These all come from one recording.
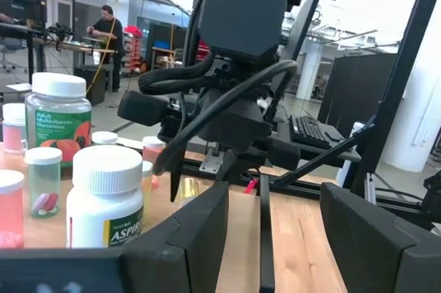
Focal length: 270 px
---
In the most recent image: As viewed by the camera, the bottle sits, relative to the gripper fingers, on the left.
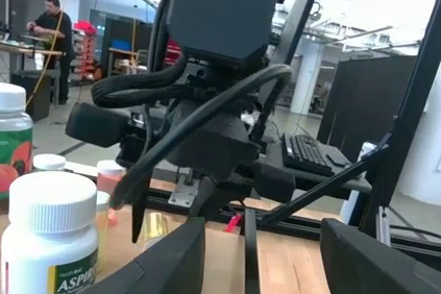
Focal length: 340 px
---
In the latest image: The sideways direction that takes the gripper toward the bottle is left.
